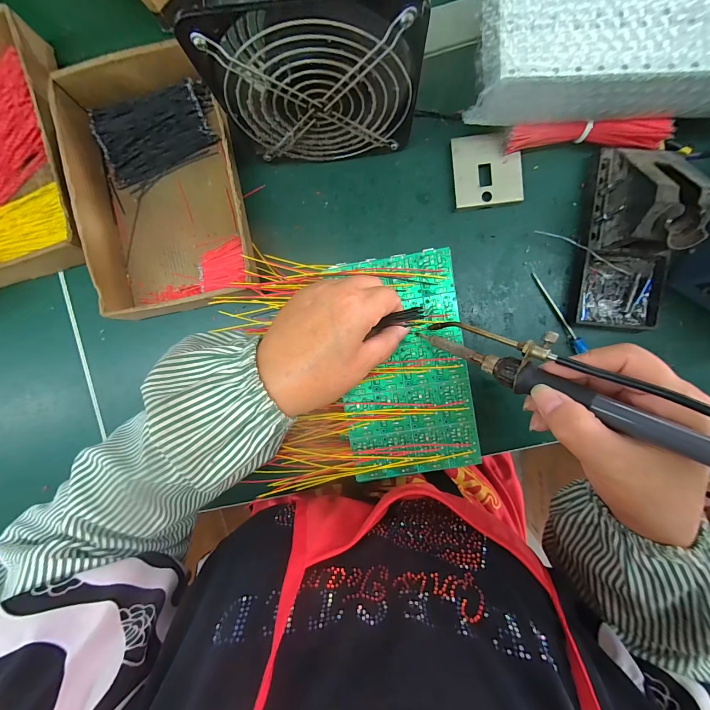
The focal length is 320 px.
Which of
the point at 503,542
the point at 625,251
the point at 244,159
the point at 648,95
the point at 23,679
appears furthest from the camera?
the point at 244,159

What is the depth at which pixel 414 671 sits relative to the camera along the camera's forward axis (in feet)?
0.521

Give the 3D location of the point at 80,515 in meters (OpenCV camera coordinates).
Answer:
(-0.175, 0.102, 0.204)

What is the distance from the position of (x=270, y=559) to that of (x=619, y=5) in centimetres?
46.9

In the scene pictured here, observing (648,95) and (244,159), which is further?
(244,159)

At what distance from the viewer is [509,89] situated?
0.814 feet

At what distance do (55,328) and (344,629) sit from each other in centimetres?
40.8

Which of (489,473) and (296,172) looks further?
(489,473)

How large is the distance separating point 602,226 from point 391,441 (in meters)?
0.275

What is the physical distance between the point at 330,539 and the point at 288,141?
12.71 inches

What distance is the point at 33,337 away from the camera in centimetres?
35.6

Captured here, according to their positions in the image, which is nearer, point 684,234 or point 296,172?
point 684,234

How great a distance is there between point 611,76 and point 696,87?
71mm

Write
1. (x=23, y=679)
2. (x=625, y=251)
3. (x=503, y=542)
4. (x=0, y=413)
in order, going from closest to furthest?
1. (x=23, y=679)
2. (x=503, y=542)
3. (x=625, y=251)
4. (x=0, y=413)

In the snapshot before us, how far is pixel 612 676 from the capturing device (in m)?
0.188

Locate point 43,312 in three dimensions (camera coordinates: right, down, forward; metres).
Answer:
(-0.341, -0.046, 0.351)

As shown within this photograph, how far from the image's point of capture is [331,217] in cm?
32.6

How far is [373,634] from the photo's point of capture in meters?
0.175

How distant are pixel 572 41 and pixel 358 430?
33.8 cm

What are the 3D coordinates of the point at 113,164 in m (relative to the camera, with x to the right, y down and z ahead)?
(-0.248, -0.196, 0.330)

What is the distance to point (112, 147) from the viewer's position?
1.053ft

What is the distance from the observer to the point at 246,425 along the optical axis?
18.6cm

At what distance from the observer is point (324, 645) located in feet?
0.547
